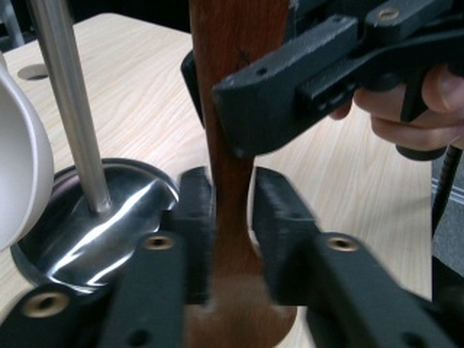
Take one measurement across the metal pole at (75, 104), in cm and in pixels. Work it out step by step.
Actual size ≈ 1.7 cm
Edges: (59, 109), (87, 102)
Size in the image = √((87 − 59)² + (109 − 102)²) = 29 px
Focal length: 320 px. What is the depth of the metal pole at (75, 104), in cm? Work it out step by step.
Distance from the camera = focal length × actual size ÷ size in the image = 320 × 1.7 ÷ 29 = 18.8 cm
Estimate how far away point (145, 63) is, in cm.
49.2
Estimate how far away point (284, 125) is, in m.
0.09
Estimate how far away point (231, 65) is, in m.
0.08
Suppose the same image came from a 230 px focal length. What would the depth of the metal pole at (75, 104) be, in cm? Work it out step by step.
Distance from the camera = focal length × actual size ÷ size in the image = 230 × 1.7 ÷ 29 = 13.5 cm
